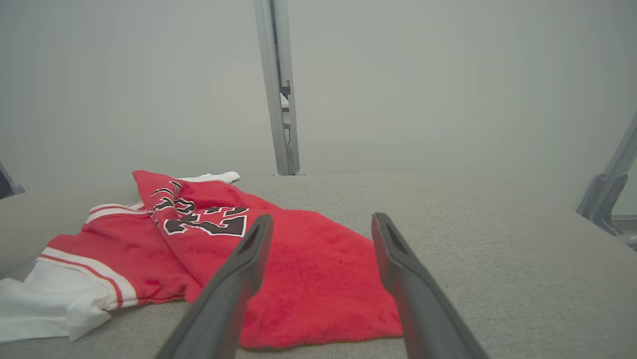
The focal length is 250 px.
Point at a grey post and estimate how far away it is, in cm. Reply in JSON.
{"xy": [274, 89], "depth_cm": 65.0}
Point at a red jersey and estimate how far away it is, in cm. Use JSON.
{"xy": [309, 279], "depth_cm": 21.0}
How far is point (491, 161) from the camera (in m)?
0.712
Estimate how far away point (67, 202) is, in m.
0.393
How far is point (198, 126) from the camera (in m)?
0.701
